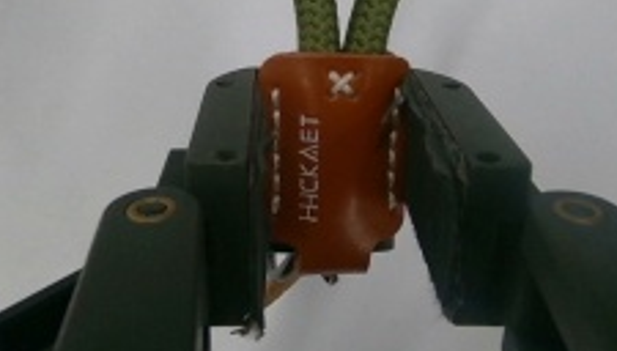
**Looking at this photo, what's the depth of pixel column 569, row 303?**
6.5 cm

**What's the distance to pixel column 341, row 124 from the camera position?**
10.2 cm

**Which of pixel column 324, row 220 and pixel column 256, row 242 is the camera farther from?**
Pixel column 324, row 220

